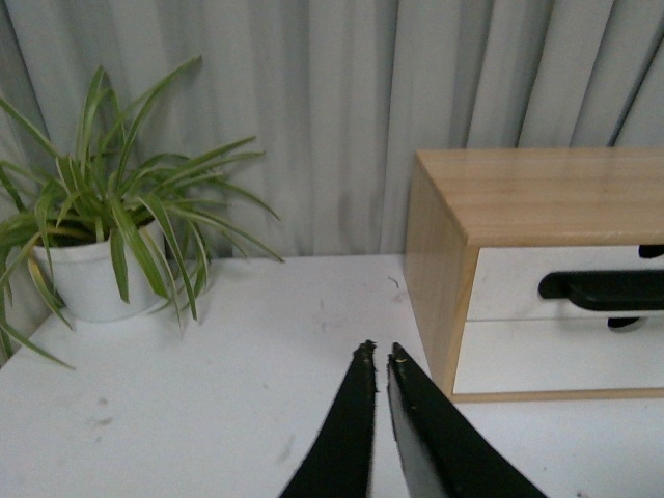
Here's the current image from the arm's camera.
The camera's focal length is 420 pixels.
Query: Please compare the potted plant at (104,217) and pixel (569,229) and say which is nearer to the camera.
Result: That's pixel (569,229).
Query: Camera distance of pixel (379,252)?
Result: Estimated at 717 millimeters.
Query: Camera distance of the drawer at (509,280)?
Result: 365 millimeters, roughly.
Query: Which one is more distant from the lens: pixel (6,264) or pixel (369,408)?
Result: Pixel (6,264), by depth.
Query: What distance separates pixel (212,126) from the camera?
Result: Close to 594 millimeters.
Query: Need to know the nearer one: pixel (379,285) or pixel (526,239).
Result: Pixel (526,239), by the look of it.
